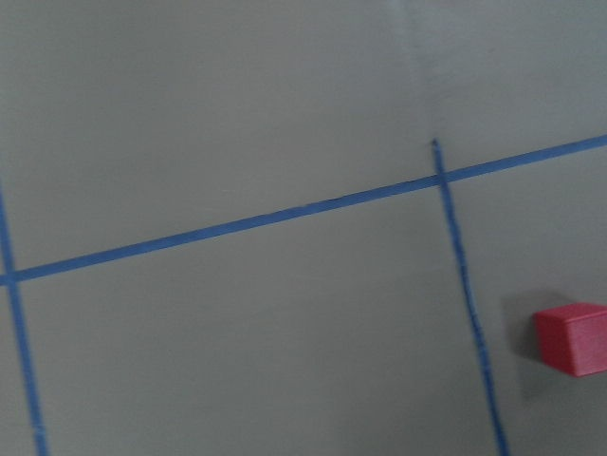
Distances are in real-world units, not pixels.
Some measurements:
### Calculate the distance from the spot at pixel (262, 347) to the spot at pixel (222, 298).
5.8 cm

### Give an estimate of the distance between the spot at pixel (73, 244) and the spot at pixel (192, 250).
10.8 cm

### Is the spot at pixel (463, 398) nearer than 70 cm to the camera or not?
Yes

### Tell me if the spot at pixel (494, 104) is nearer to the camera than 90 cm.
Yes

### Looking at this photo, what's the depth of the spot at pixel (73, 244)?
40.4 cm

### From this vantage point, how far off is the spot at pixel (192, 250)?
40.9 cm

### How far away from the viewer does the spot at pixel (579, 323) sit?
37.3 cm

